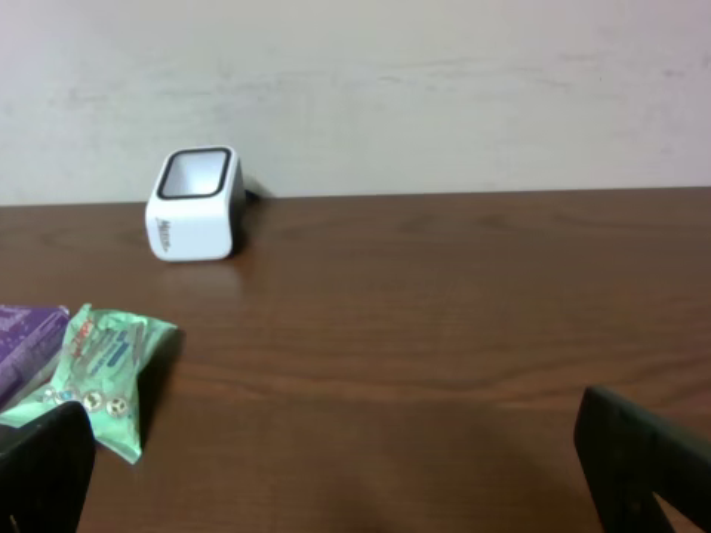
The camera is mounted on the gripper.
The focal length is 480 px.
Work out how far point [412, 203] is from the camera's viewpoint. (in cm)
58.0
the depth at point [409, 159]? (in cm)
58.3
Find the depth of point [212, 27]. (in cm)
52.2
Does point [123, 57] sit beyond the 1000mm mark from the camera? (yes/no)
no
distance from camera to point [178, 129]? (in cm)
58.5
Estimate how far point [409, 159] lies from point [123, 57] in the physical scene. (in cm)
35.9
